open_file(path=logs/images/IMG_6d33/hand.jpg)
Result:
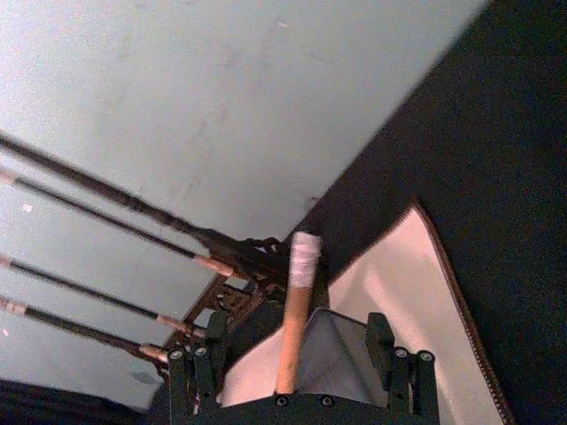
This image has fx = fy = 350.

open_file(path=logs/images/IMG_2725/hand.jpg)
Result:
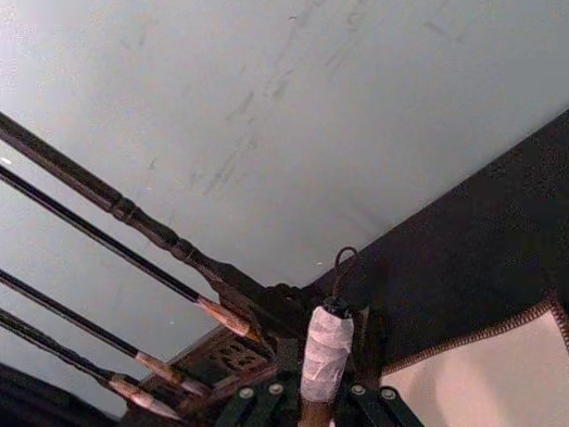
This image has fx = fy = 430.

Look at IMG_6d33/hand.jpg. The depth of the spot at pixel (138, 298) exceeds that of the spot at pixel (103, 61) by 289 millimetres.
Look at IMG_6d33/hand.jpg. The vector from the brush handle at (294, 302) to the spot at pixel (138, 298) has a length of 546 millimetres.
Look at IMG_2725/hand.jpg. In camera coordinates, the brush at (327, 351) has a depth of 132 millimetres.
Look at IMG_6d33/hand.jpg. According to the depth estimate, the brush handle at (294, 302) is 211 millimetres from the camera.
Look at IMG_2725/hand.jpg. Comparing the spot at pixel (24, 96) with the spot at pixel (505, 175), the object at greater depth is the spot at pixel (24, 96).
